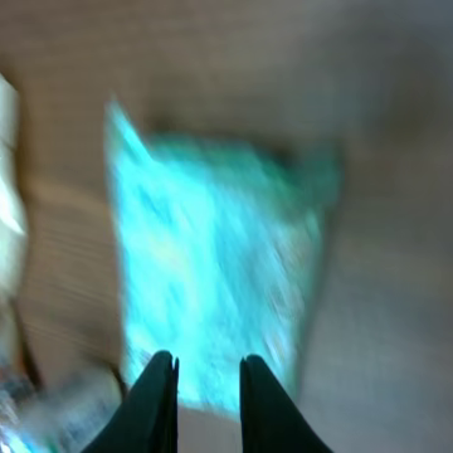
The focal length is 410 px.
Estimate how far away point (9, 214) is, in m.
0.193
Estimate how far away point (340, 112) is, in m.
0.135
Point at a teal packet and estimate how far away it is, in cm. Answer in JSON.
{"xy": [222, 209], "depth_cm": 14.9}
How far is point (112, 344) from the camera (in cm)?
20.9
